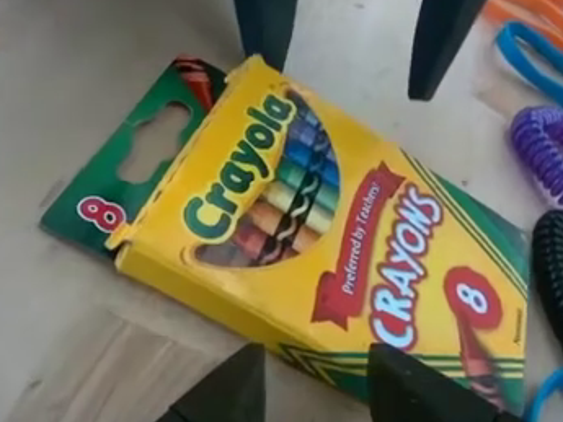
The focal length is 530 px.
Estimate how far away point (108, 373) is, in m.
0.10
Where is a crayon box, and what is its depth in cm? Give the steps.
Location: (301, 232)
Opposite edges: (176, 156), (523, 374)
Size in pixels = √((523 - 176)² + (374 - 156)²) = 410 px
Physical size ≈ 9.5 cm
Distance from the camera = focal length · physical size / size in pixels = 530 · 9.5 / 410 = 12.3 cm
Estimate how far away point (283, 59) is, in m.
0.15
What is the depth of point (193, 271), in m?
0.10
